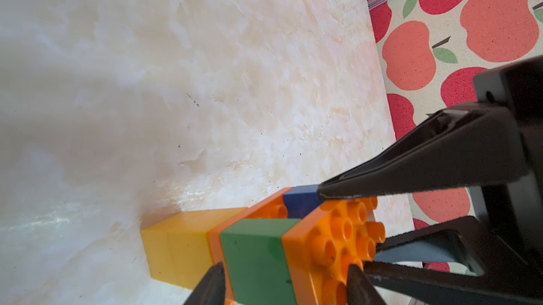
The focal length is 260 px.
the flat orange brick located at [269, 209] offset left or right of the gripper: 9 millimetres to the left.
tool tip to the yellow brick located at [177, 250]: 81 millimetres.
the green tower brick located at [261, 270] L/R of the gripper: Left.
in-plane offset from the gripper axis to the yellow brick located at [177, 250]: 62 millimetres to the left, then 36 millimetres down.
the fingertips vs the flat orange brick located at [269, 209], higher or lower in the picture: Lower.
